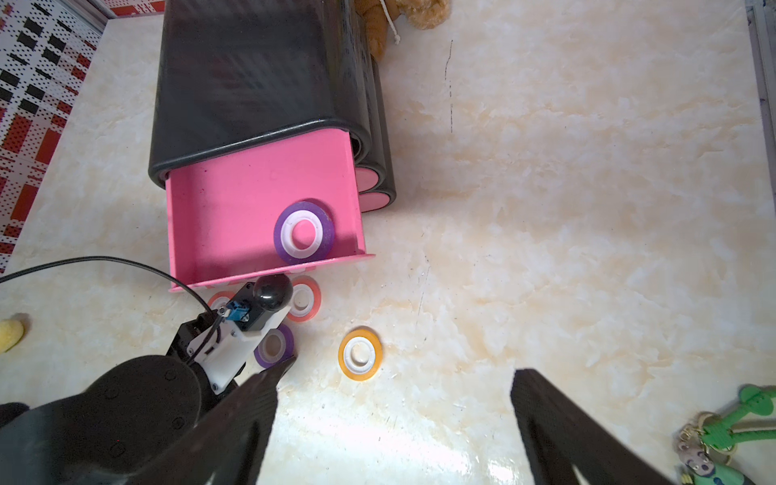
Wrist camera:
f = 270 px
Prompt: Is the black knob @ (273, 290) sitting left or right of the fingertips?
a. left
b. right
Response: a. left

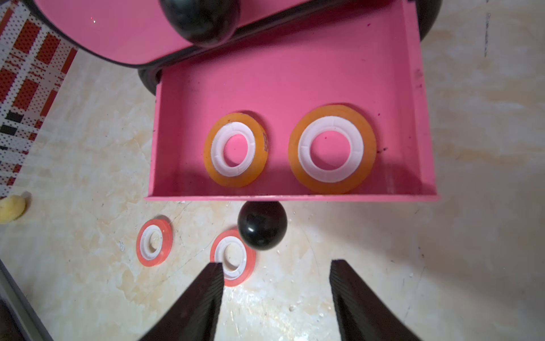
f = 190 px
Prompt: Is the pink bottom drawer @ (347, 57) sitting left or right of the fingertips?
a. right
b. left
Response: a. right

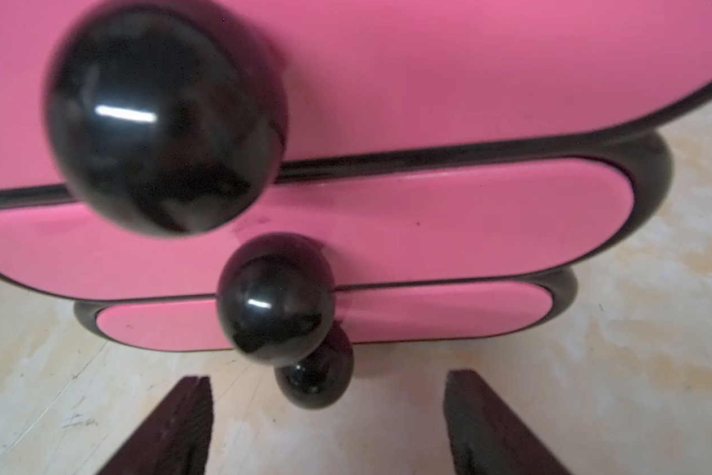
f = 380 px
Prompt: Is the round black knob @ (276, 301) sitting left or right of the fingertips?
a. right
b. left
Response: b. left

